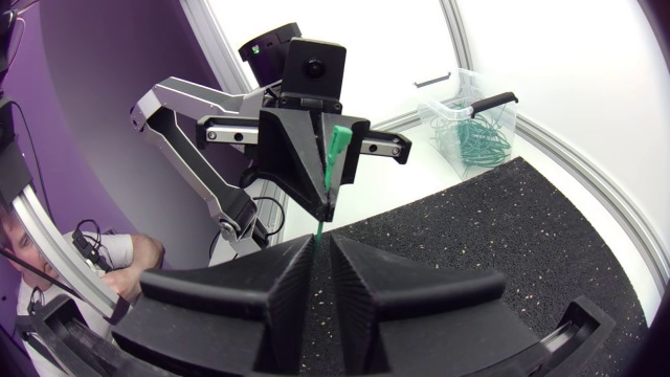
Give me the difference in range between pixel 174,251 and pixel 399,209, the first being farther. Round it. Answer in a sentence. The camera's distance to pixel 174,251 is greater than its distance to pixel 399,209 by 81cm.
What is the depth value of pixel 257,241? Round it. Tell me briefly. From the viewpoint of this photo, pixel 257,241 is 45cm away.
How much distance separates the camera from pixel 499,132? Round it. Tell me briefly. The camera is separated from pixel 499,132 by 40cm.
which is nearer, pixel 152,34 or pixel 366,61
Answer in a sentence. In this photo, of pixel 152,34 and pixel 366,61, the one closer to the camera is pixel 366,61.
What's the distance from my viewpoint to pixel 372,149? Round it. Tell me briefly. The camera sees pixel 372,149 at a depth of 19cm.
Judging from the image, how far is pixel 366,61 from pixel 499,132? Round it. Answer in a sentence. The vector from pixel 366,61 to pixel 499,132 has a length of 45cm.
